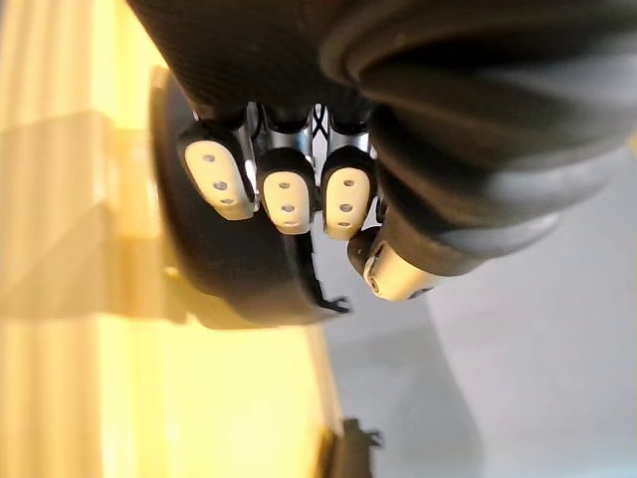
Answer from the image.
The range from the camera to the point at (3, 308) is 10.0 cm.
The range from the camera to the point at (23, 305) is 10.0 cm.
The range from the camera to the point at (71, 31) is 13.7 cm.
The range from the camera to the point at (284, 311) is 17.0 cm.
